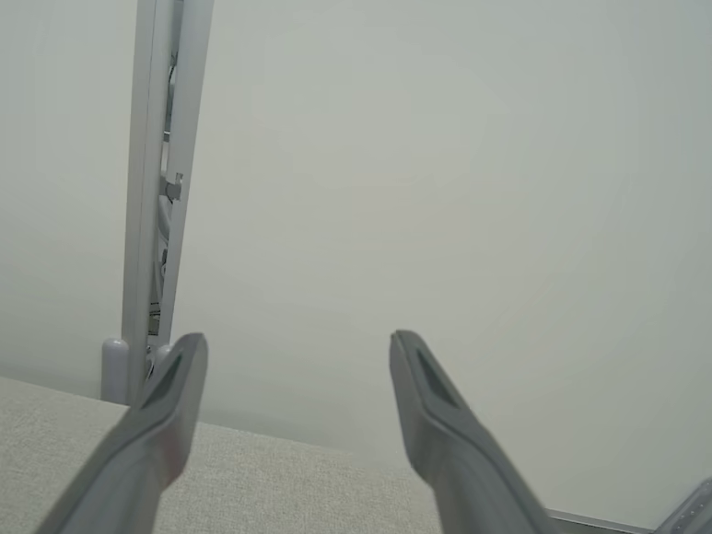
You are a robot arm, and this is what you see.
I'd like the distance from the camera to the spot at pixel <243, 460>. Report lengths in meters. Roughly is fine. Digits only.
0.35

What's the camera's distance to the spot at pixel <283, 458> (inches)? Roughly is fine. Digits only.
15

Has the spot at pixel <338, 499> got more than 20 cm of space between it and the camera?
yep

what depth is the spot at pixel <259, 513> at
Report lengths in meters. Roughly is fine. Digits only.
0.32

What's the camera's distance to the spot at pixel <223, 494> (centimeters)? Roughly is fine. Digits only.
32

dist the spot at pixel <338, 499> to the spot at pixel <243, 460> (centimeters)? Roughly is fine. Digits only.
8

